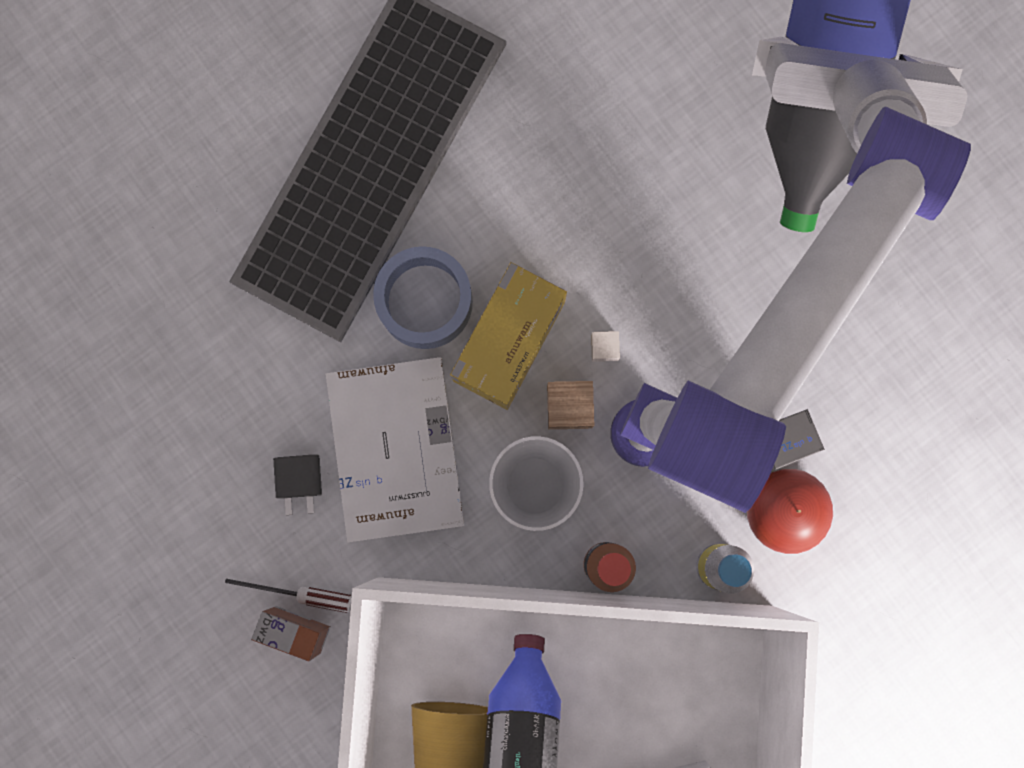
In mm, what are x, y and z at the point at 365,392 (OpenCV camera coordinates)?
(-148, 9, 1428)

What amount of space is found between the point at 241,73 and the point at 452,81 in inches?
8.77

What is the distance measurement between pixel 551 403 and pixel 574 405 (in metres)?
0.023

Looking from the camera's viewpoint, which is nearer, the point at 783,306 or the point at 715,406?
the point at 715,406

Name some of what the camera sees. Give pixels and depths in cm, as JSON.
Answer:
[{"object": "cup", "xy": [536, 483], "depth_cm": 143.1}]

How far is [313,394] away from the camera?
4.741ft

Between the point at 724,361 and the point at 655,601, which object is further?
the point at 724,361

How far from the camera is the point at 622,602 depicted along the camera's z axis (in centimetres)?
128.8

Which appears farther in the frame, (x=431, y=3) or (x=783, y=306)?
(x=431, y=3)

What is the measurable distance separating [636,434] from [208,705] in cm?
52.9

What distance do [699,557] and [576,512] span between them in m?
0.131

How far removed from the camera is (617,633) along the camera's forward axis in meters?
1.418

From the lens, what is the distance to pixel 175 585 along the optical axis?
4.684ft

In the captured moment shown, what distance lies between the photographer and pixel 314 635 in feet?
4.401

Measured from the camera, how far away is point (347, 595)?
1.414 metres

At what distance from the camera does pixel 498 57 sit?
1471 millimetres

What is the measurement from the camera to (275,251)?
144.5 cm

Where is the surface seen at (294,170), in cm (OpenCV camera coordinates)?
(-22.4, -22.0, 145.3)
